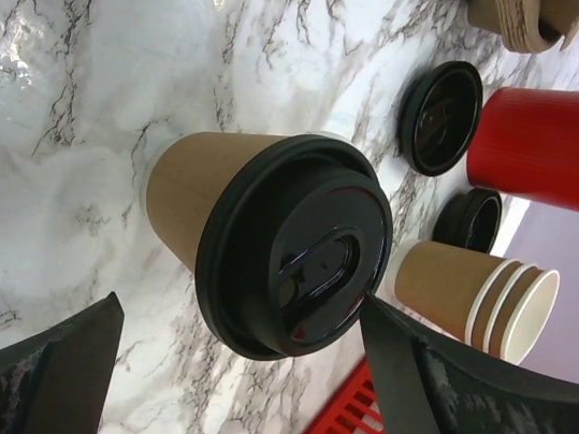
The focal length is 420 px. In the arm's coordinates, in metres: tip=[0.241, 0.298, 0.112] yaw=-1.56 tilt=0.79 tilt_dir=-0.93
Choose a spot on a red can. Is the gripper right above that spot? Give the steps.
Red can: at (534, 148)
Where the gripper would land: (239, 308)
Offset right in the picture: about 0.367 m
Offset up in the picture: about 0.003 m
Picture right, in the arm's axes = (cos(yaw), sin(yaw)) = (cos(-1.56), sin(-1.56)) = (0.011, -1.000)
Picture up, in the arm's axes = (-sin(yaw), cos(yaw)) = (1.000, 0.011)
Move = offset right * picture right + offset up * picture up = 0.367 * (0.011, -1.000) + 0.003 * (1.000, 0.011) = (0.007, -0.367) m
Goal = tip + move = (0.241, 0.298) + (0.007, -0.367) = (0.248, -0.069) m
Distance to move = sqrt(0.007^2 + (-0.367)^2) = 0.367 m
Lined up (within 0.02 m)? 0.367 >= 0.02, so no
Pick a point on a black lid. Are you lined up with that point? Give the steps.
Black lid: at (298, 236)
Where the gripper would land: (239, 308)
Offset right in the picture: about 0.016 m
Offset up in the picture: about 0.027 m
Picture right, in the arm's axes = (cos(yaw), sin(yaw)) = (cos(-1.56), sin(-1.56)) = (0.011, -1.000)
Picture up, in the arm's axes = (-sin(yaw), cos(yaw)) = (1.000, 0.011)
Move = offset right * picture right + offset up * picture up = 0.016 * (0.011, -1.000) + 0.027 * (1.000, 0.011) = (0.027, -0.016) m
Goal = tip + move = (0.241, 0.298) + (0.027, -0.016) = (0.268, 0.282) m
Distance to move = sqrt(0.027^2 + (-0.016)^2) = 0.031 m
Lined up (within 0.02 m)? 0.031 >= 0.02, so no
